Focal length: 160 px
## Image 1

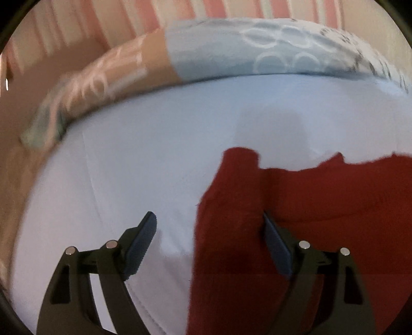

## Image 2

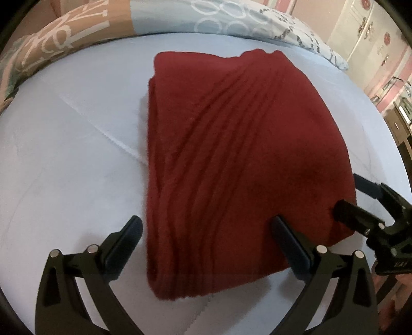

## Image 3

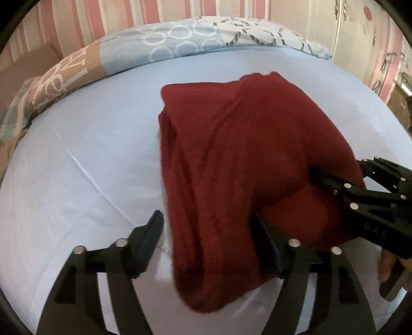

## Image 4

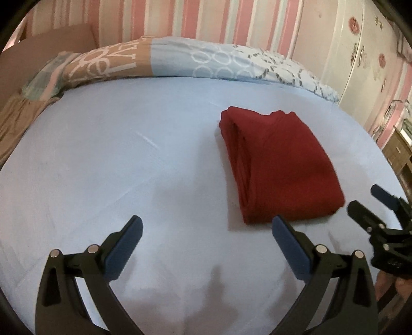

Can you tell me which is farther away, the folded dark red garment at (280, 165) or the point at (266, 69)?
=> The point at (266, 69)
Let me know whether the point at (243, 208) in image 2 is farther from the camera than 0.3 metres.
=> No
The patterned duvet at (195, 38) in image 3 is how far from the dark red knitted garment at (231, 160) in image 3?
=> ~0.611 metres
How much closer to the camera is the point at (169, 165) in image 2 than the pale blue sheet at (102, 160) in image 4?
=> 0.153 metres
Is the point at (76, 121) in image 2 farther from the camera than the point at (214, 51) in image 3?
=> No
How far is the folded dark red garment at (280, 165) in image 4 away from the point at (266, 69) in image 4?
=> ~0.692 metres
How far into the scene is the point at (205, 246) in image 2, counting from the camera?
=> ~0.097 metres
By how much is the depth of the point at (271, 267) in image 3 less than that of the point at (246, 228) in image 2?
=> 0.034 metres
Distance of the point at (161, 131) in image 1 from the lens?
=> ~0.253 metres
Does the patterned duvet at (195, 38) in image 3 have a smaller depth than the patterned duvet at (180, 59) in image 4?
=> Yes
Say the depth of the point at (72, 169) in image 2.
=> ~0.127 metres
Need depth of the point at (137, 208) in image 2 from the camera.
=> ~0.124 metres
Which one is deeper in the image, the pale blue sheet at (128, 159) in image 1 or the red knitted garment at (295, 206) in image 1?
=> The pale blue sheet
